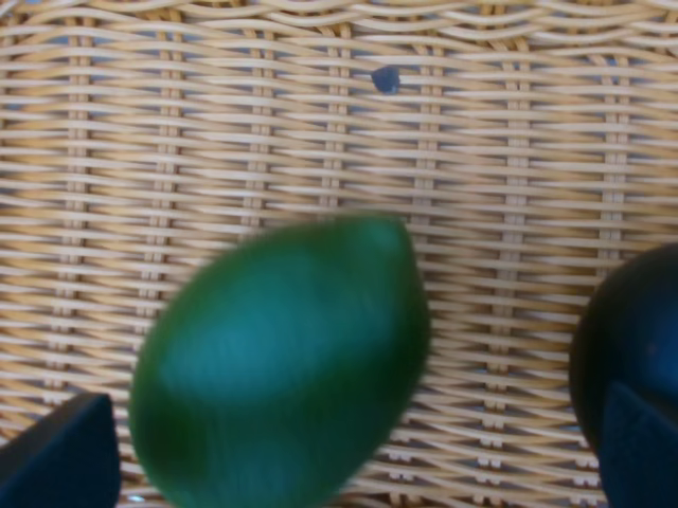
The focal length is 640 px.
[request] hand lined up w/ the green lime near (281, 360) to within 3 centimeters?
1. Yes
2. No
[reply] 1
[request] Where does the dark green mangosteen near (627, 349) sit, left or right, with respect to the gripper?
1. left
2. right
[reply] 2
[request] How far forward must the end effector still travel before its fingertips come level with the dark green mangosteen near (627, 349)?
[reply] 1.5 centimeters.
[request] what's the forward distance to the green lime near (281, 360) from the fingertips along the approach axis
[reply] 0.9 centimeters.
